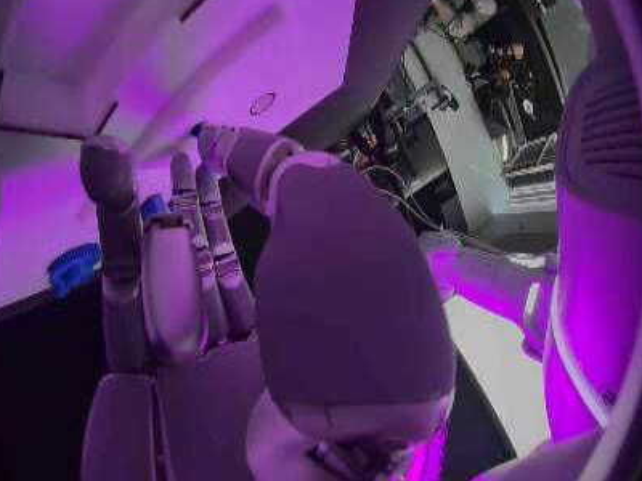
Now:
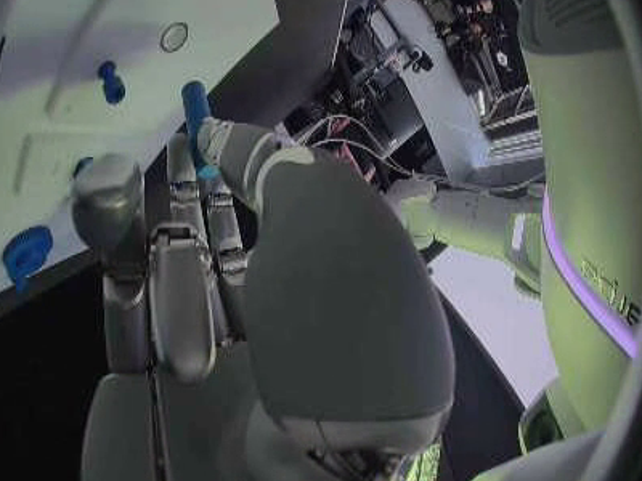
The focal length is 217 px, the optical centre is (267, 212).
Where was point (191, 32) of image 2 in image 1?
[277, 99]
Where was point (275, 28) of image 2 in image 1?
[337, 88]
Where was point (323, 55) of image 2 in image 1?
[366, 103]
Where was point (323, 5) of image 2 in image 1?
[379, 68]
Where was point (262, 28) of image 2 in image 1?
[327, 89]
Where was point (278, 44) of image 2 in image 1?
[334, 100]
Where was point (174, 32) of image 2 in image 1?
[263, 100]
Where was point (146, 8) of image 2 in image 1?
[246, 79]
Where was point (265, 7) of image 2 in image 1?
[335, 74]
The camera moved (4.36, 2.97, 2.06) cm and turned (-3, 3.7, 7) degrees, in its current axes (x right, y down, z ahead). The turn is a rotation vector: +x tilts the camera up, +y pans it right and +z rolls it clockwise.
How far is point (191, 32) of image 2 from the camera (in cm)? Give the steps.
Match in image 1: (277, 99)
Lens distortion: too large to triangulate
Depth by eye ≈ 13.9 cm
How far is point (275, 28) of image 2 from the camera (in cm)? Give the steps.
Match in image 1: (337, 88)
Lens distortion: too large to triangulate
Depth by eye ≈ 21.4 cm
